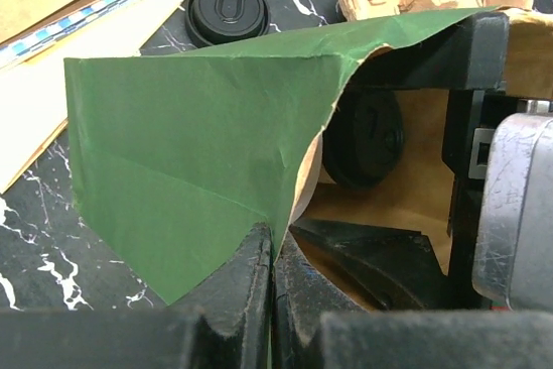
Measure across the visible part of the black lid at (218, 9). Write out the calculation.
Actual size ~ 8.3 cm
Edge pixels: (186, 16), (265, 0)
Size in pixels = sqrt((265 - 186)**2 + (16 - 0)**2) = 81 px
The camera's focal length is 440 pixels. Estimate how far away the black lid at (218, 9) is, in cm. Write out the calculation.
Distance = focal length * actual size / size in pixels = 440 * 8.3 / 81 = 45.1 cm
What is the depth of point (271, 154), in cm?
13.3
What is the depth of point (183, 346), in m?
0.034
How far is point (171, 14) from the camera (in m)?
0.457
